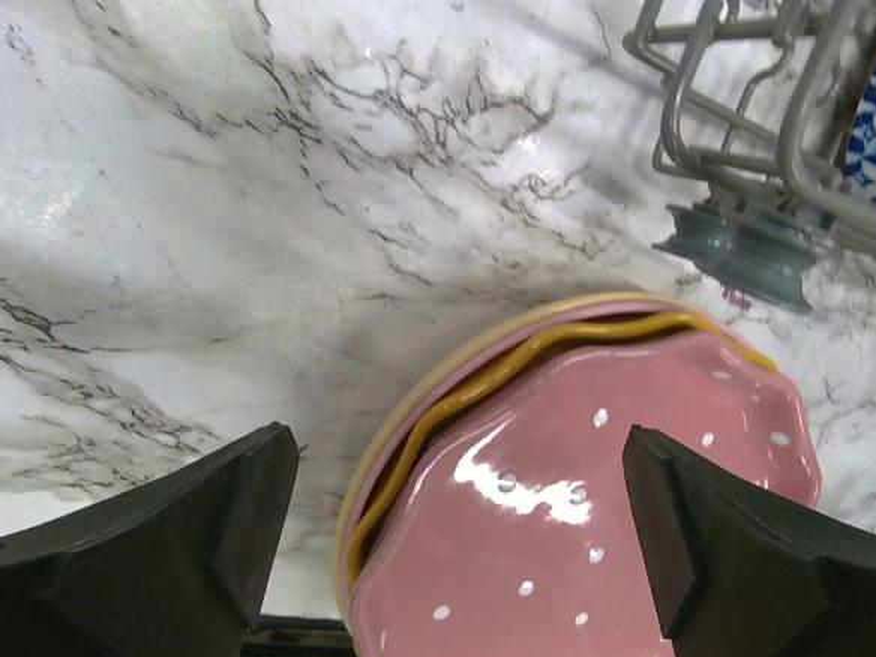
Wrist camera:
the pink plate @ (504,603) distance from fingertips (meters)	0.103
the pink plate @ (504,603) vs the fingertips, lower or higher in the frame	lower
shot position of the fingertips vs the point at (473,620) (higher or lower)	higher
